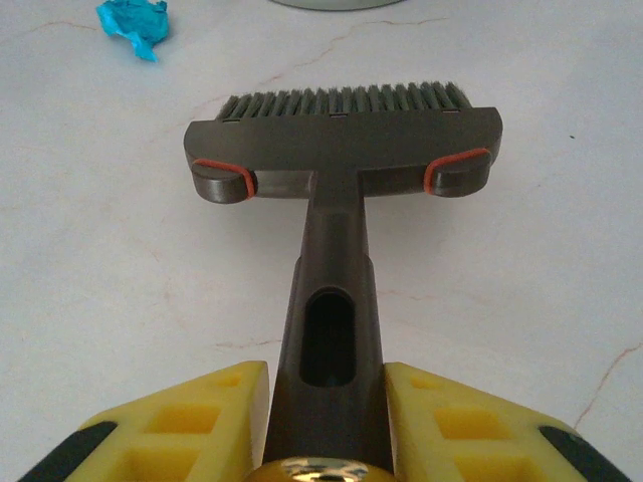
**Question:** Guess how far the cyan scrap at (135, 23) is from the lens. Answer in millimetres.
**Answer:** about 276 millimetres

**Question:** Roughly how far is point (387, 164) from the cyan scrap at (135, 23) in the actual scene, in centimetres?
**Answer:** about 23.5 centimetres

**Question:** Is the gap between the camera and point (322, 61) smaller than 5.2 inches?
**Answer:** no

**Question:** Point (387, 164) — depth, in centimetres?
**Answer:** about 15.1 centimetres

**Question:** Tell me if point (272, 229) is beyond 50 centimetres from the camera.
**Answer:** no

